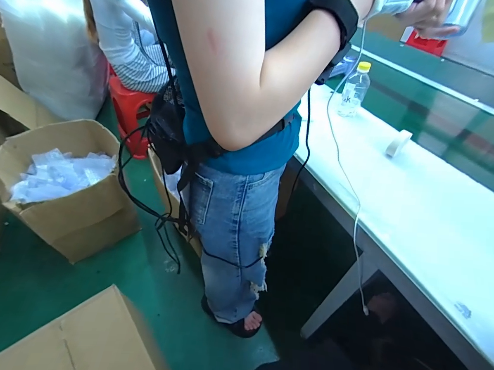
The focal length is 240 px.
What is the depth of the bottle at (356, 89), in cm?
69.1
